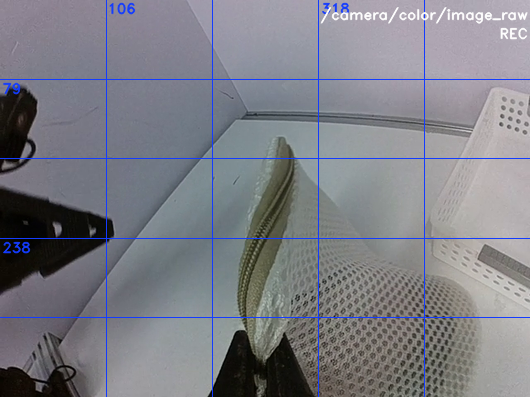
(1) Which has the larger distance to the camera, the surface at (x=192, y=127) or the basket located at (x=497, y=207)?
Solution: surface at (x=192, y=127)
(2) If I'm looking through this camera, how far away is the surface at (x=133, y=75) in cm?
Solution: 51.1
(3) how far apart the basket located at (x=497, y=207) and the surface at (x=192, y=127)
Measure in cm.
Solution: 62.2
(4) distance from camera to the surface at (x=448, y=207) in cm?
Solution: 27.9
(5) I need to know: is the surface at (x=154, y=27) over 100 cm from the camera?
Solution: No
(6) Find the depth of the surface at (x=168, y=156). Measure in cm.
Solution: 61.3
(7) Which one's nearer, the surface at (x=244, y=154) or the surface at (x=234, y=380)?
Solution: surface at (x=234, y=380)
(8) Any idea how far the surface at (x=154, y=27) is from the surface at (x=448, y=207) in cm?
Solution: 63.7
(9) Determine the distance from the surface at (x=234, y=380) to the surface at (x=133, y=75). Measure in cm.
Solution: 59.9
